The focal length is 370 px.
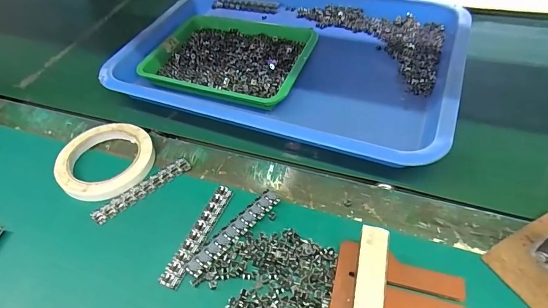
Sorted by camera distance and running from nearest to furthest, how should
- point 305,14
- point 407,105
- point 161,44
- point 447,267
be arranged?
point 447,267, point 407,105, point 161,44, point 305,14

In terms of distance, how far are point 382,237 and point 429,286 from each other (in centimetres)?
5.7

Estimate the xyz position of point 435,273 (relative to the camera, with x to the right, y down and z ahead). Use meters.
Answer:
(0.134, 0.099, 0.313)

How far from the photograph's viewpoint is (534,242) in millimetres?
325

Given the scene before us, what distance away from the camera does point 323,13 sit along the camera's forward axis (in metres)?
0.612

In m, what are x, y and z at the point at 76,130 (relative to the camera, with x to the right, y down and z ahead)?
(-0.246, -0.030, 0.458)

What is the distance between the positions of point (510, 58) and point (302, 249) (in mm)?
436

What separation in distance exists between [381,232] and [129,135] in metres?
0.301

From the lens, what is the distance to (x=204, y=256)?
12.97 inches

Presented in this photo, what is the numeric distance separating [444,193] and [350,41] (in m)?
0.270

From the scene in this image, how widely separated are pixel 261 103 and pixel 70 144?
0.737 feet

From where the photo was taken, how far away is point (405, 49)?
1.752ft

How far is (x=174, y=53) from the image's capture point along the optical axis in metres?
0.550

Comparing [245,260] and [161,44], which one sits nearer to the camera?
[245,260]

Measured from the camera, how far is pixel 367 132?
0.454 m

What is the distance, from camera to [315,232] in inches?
13.56

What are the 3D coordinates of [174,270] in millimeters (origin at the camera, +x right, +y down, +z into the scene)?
(-88, 103, 327)

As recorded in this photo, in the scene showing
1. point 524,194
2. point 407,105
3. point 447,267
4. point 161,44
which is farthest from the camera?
point 161,44

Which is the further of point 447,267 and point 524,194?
point 524,194

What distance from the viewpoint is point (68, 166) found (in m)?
0.409

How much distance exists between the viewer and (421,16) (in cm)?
57.4

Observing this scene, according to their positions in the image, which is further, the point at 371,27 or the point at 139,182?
the point at 371,27

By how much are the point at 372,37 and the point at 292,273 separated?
1.276 ft
